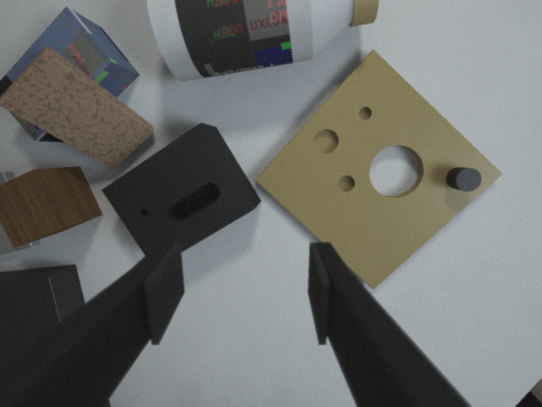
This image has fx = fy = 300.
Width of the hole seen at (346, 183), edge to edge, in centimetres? 1.1 centimetres.
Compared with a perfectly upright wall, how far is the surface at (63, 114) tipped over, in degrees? 44°.
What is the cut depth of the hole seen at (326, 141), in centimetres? 0.5 centimetres.
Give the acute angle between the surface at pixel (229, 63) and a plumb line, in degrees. 20°.
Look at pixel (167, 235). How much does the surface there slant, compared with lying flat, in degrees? 0°.
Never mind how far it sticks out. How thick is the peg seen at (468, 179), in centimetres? 1.5 centimetres.
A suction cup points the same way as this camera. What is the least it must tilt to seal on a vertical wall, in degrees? 79°.
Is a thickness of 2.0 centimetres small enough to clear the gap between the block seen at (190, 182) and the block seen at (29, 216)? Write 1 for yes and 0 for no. 1
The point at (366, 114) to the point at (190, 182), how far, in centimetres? 12.6 centimetres.
